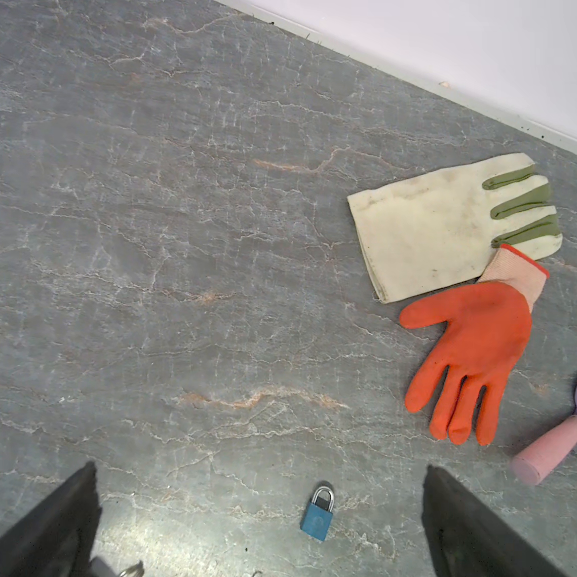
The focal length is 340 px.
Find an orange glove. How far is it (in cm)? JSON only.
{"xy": [485, 311], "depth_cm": 37.1}
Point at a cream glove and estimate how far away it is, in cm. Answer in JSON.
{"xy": [434, 222], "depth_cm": 40.4}
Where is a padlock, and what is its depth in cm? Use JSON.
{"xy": [316, 520], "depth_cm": 32.3}
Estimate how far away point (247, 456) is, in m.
0.34
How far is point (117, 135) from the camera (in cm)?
41.5
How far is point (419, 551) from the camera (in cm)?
33.4
